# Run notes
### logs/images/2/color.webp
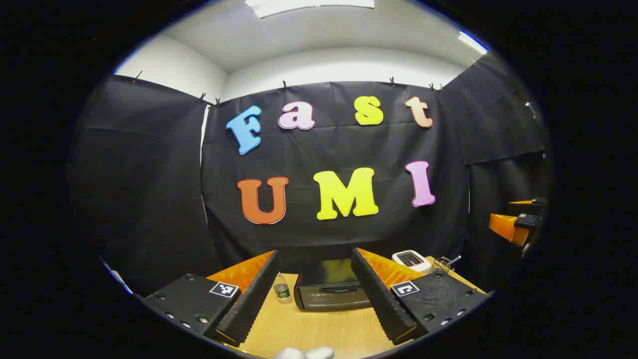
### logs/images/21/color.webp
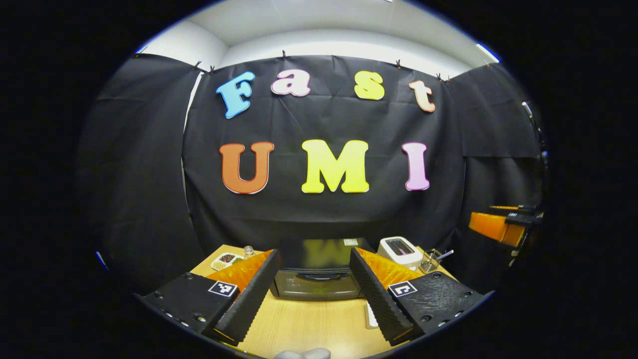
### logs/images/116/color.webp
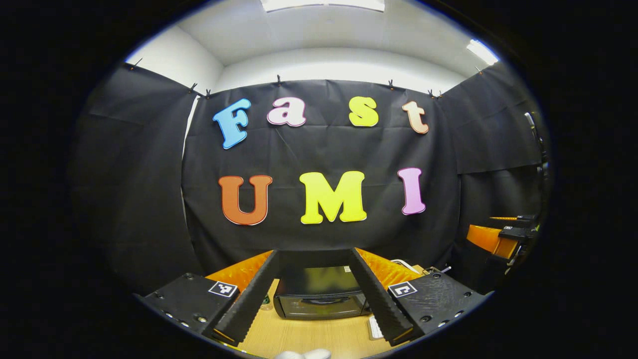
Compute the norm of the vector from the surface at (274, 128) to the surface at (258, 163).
23.5 cm
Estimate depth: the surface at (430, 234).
70.3 cm
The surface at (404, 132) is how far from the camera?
81.2 cm
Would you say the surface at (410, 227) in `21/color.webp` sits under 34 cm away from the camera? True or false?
false
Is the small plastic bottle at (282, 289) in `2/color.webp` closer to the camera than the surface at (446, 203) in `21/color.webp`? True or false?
true
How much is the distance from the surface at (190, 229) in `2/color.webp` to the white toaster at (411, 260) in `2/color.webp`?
111.0 cm
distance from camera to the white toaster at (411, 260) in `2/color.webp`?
49.0 cm
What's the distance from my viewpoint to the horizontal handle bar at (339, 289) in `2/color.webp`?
36.4 cm
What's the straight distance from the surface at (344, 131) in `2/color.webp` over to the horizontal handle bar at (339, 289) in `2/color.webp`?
86.3 cm
